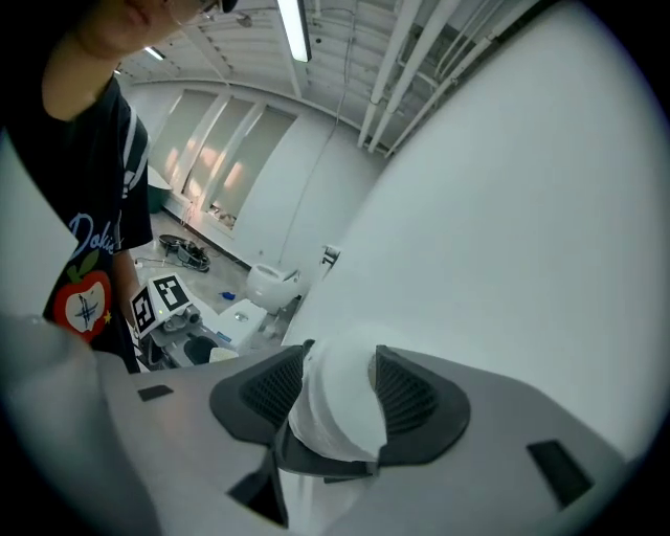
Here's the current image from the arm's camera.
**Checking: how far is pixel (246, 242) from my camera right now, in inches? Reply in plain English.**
Pixel (246, 242) sits 95.1 in from the camera.

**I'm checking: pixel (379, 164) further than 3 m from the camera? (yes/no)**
No.

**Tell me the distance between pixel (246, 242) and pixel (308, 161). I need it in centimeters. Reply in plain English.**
The distance separating pixel (246, 242) and pixel (308, 161) is roughly 163.2 cm.

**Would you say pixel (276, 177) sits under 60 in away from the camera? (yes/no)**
No.

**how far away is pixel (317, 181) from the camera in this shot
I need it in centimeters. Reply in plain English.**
The distance between the lens and pixel (317, 181) is 221.9 cm.

